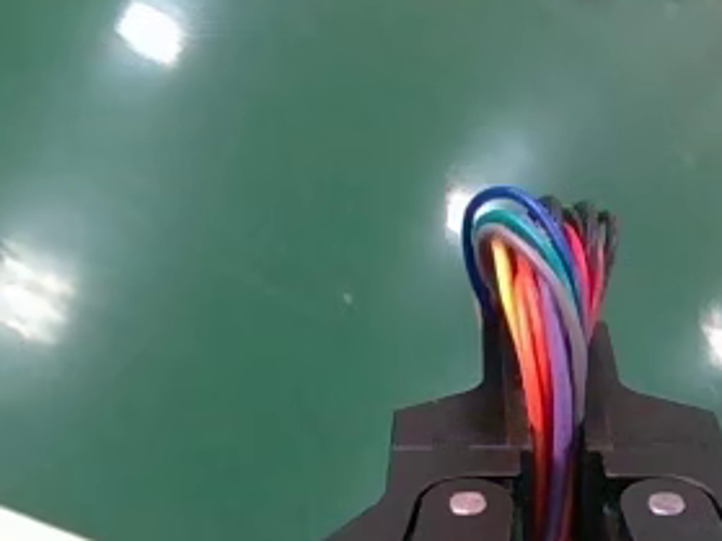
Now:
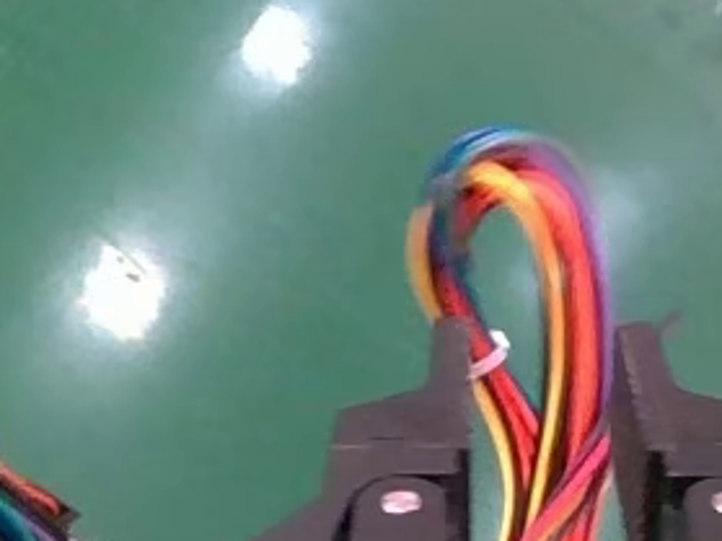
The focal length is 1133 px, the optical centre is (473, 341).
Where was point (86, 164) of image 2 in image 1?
out of view
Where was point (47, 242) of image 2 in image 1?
out of view
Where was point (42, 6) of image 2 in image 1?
out of view
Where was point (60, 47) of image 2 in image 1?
out of view
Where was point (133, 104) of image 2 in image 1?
out of view
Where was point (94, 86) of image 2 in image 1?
out of view
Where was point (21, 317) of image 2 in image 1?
out of view
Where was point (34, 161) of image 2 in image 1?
out of view
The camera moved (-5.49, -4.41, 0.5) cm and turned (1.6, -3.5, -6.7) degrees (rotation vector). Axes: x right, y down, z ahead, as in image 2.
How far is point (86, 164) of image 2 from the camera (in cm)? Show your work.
In image 1: out of view, so can't triangulate
Depth: about 152.7 cm
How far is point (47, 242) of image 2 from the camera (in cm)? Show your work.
In image 1: out of view, so can't triangulate
Depth: about 142.5 cm
